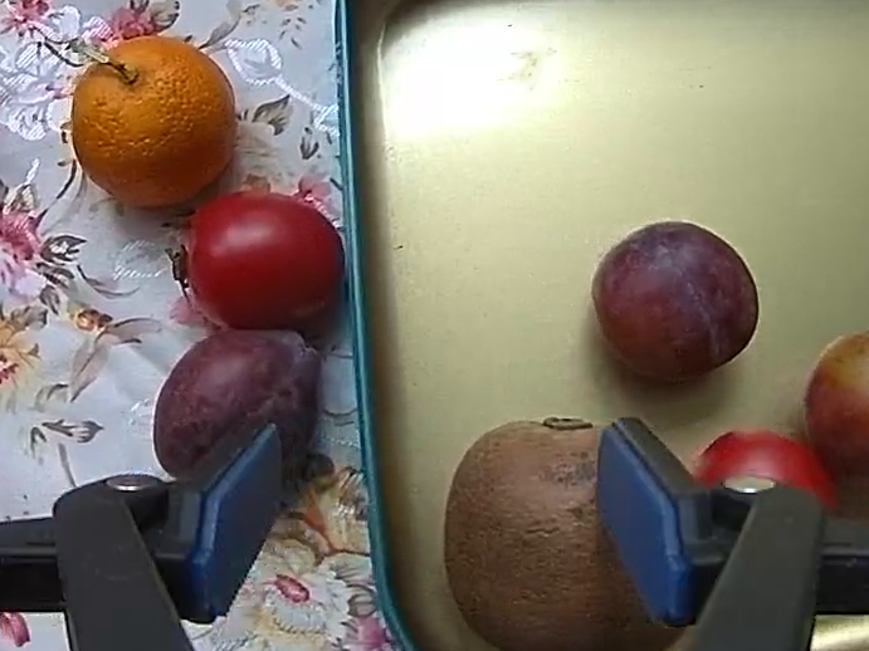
For the plum at [674, 294], the width is 1.4 in.
The z-distance from the camera to the plum at [674, 294] is 7.8 in.
In this photo, of the brown kiwi at [535, 573] and the red tomato at [262, 260], the one closer to the camera is the brown kiwi.
The actual distance between the plum at [674, 294] and the red tomato at [262, 260] is close to 3.6 in.
